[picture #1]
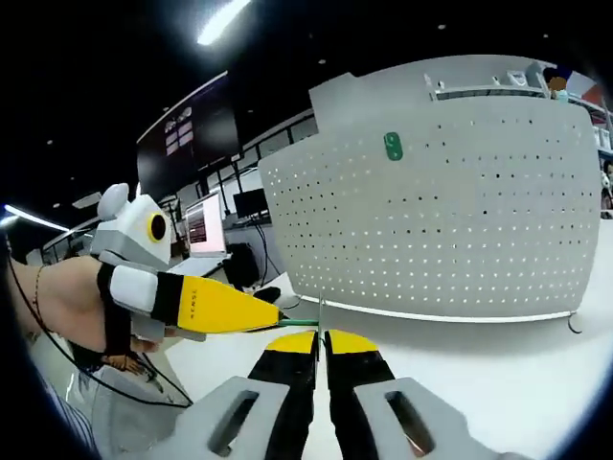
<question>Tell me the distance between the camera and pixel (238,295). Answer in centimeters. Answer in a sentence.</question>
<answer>The photo places pixel (238,295) at a depth of 10.1cm.</answer>
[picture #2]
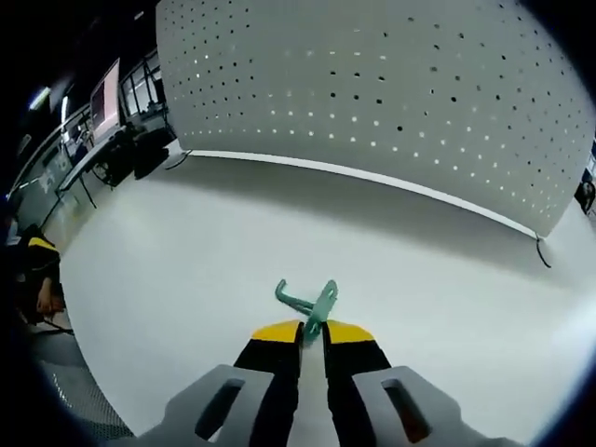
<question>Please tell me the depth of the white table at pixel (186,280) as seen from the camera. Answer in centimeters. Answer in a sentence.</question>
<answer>The camera sees the white table at pixel (186,280) at a depth of 14.7cm.</answer>
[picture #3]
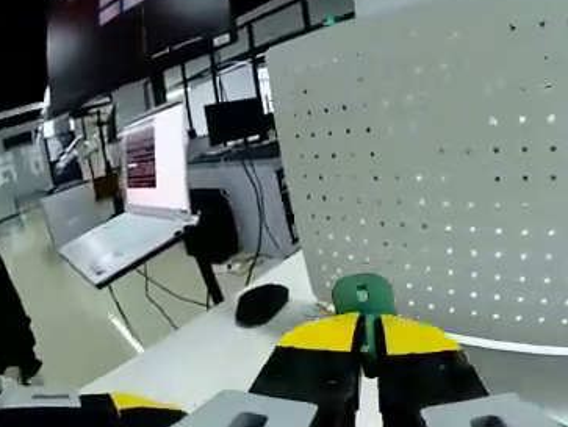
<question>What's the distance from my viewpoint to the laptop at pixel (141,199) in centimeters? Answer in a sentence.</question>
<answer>From the lens, the laptop at pixel (141,199) is about 79.1cm away.</answer>
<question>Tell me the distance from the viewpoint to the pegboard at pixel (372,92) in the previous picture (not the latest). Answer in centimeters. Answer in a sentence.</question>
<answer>The photo places the pegboard at pixel (372,92) in the previous picture (not the latest) at a depth of 15.9cm.</answer>
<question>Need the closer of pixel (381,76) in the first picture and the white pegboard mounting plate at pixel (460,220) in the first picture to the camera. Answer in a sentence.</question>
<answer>Of pixel (381,76) in the first picture and the white pegboard mounting plate at pixel (460,220) in the first picture, the one in front from the camera's view is the white pegboard mounting plate at pixel (460,220) in the first picture.</answer>
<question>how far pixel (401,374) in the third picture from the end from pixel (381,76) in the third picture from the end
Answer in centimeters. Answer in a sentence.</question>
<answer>distance from pixel (401,374) in the third picture from the end to pixel (381,76) in the third picture from the end is roughly 314.9cm</answer>
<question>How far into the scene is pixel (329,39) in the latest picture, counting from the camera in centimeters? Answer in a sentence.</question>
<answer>The camera sees pixel (329,39) in the latest picture at a depth of 31.4cm.</answer>
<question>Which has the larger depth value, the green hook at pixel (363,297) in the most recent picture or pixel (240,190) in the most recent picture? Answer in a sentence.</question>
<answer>Between the green hook at pixel (363,297) in the most recent picture and pixel (240,190) in the most recent picture, the one lying at greater depth is pixel (240,190) in the most recent picture.</answer>
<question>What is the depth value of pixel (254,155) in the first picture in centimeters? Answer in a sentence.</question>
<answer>The camera is separated from pixel (254,155) in the first picture by 451.9cm.</answer>
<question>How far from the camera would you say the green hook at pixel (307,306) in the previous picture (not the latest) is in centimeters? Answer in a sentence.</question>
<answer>Seen from the camera, the green hook at pixel (307,306) in the previous picture (not the latest) lies at a depth of 13.3cm.</answer>
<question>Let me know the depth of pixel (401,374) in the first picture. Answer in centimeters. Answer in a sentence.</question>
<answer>From where the picture was taken, pixel (401,374) in the first picture is about 23.2cm away.</answer>
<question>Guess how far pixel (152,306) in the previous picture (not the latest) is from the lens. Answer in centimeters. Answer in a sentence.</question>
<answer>Seen from the camera, pixel (152,306) in the previous picture (not the latest) lies at a depth of 12.6cm.</answer>
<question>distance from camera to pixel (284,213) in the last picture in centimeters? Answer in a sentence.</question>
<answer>The camera sees pixel (284,213) in the last picture at a depth of 239.8cm.</answer>
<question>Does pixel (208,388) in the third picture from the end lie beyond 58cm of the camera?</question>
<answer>no</answer>
